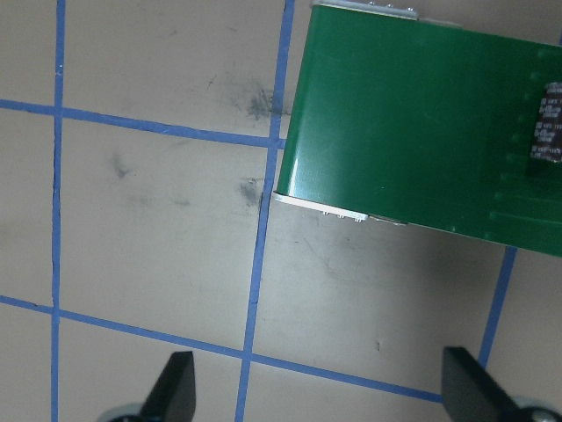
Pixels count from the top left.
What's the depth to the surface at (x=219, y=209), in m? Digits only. 0.433
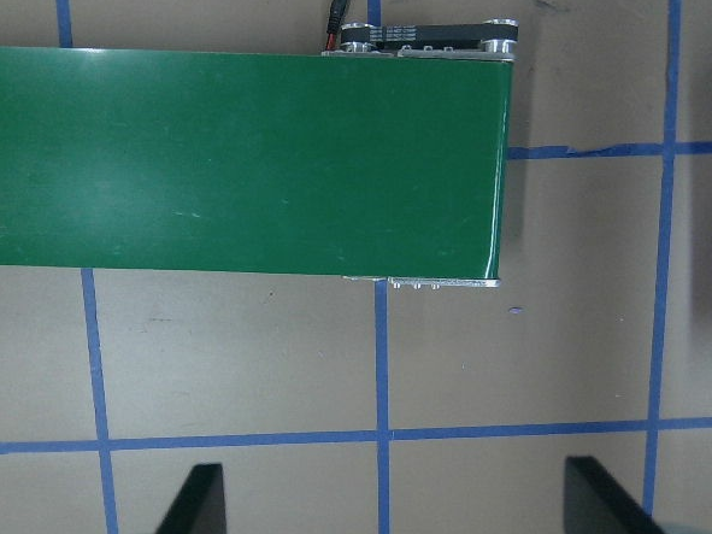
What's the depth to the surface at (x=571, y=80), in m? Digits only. 0.444
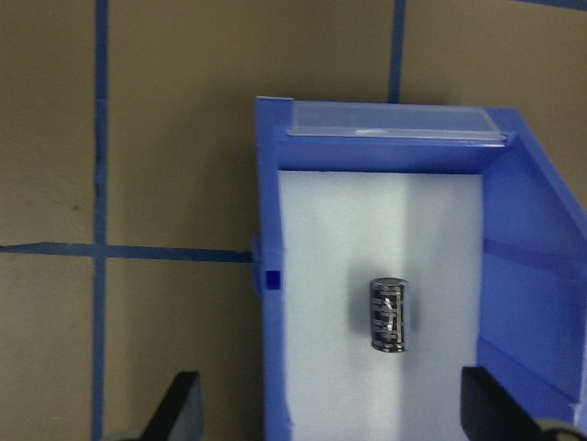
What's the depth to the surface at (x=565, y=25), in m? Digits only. 0.368
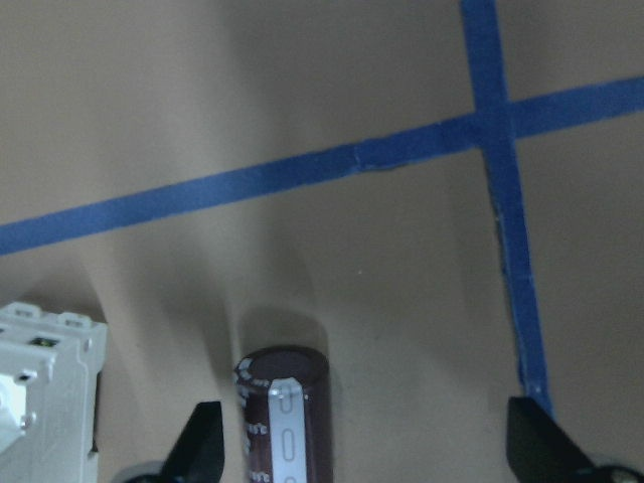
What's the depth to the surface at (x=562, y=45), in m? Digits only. 0.136
